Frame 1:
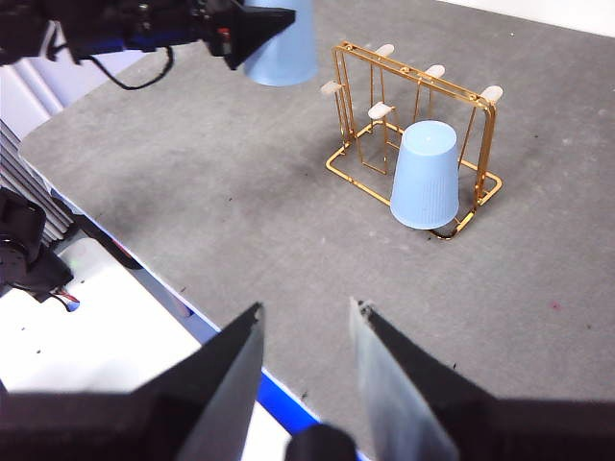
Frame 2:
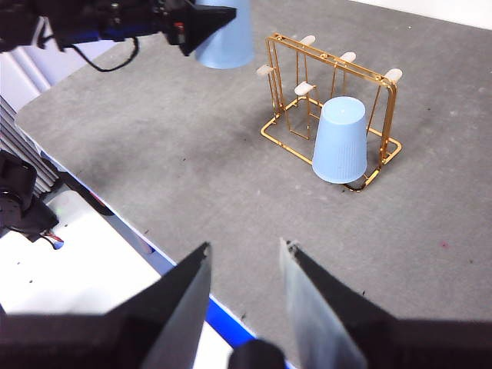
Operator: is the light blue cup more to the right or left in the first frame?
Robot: right
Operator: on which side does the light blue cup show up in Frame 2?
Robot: right
